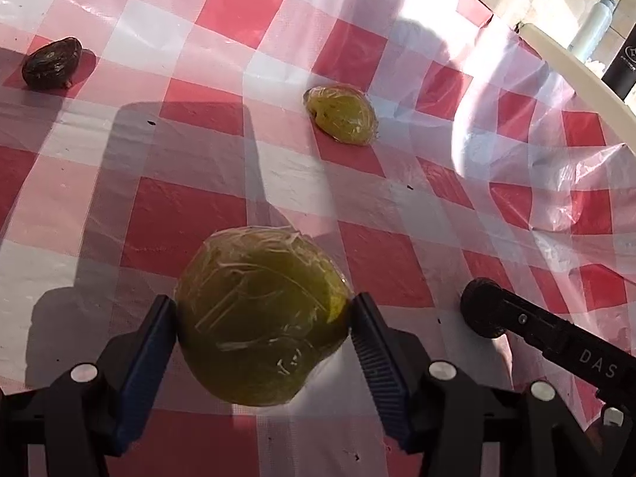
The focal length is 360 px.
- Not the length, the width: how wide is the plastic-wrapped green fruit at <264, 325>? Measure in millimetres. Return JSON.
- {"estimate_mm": 52}
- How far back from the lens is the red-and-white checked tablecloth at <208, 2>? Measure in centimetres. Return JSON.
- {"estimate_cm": 24.3}
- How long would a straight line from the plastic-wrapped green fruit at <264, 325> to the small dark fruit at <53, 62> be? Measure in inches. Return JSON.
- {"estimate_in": 7.7}
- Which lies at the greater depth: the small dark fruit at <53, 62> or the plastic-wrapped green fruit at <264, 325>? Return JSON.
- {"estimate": "small dark fruit"}
